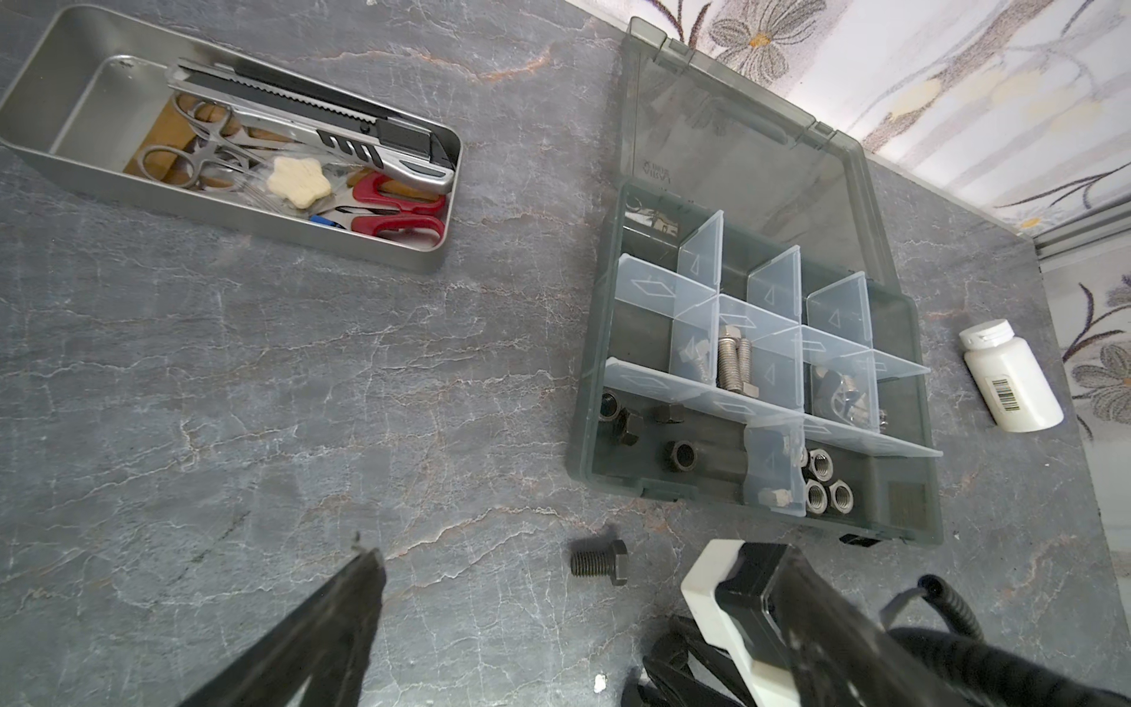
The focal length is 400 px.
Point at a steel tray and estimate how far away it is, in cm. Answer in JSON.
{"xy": [217, 215], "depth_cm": 21.2}
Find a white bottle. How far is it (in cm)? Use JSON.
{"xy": [1009, 379], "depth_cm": 40.3}
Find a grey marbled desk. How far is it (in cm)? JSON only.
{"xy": [307, 398], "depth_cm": 21.6}
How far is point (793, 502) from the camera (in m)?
0.254
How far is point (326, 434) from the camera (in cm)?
21.5
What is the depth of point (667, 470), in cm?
27.5
